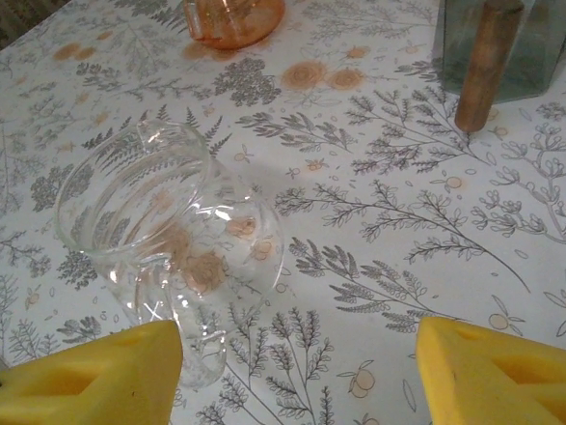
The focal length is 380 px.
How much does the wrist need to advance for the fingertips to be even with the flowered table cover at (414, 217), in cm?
~13.6 cm.
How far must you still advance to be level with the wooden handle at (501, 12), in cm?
~13.8 cm.
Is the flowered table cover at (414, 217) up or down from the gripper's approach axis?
Down.
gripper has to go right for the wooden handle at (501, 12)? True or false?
True.
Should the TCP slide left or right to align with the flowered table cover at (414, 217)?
Right.
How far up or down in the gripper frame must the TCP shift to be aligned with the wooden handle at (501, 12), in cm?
7.5 cm up.
